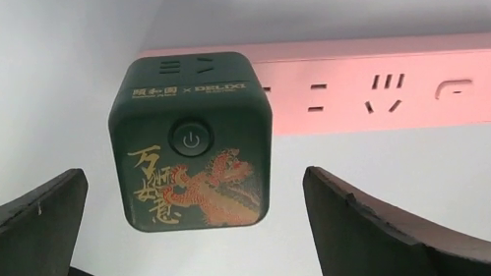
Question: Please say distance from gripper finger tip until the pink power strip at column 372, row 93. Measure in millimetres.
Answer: 104

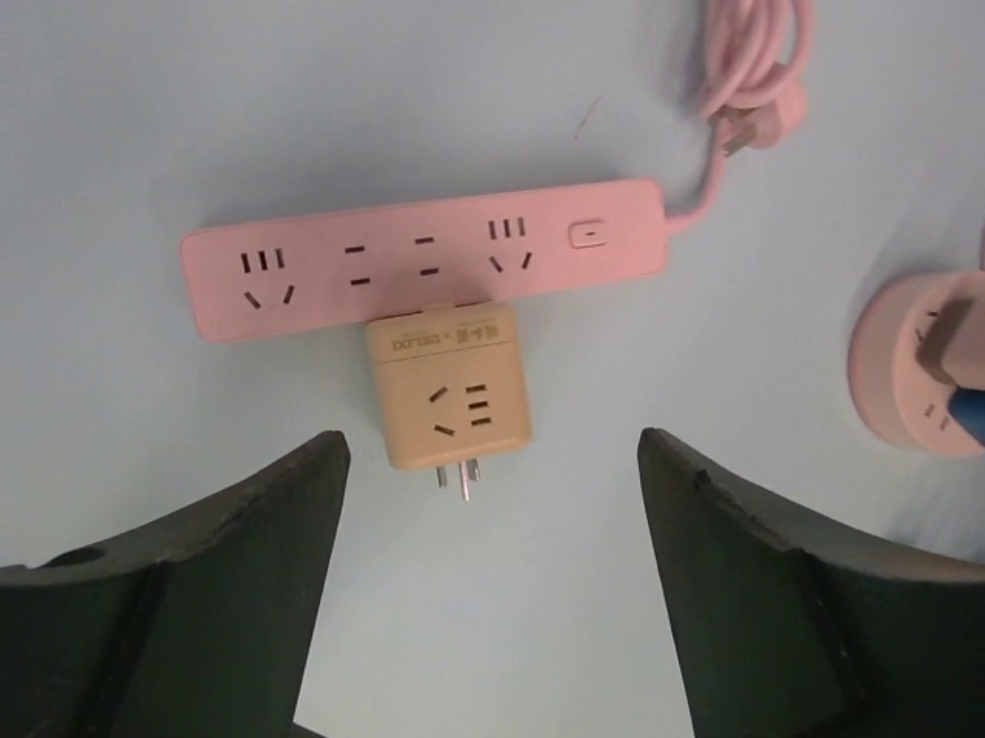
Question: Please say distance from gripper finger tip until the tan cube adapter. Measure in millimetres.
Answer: 76

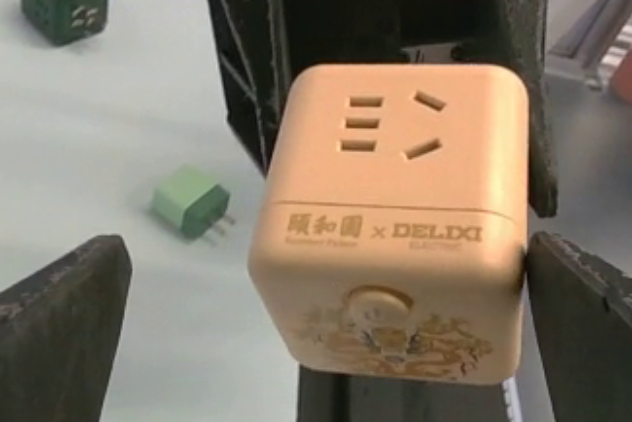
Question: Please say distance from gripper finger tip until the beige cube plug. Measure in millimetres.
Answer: 16

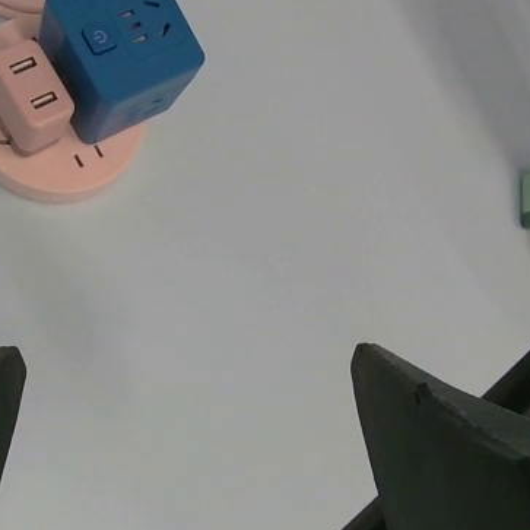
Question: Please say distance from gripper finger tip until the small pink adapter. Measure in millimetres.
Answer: 170

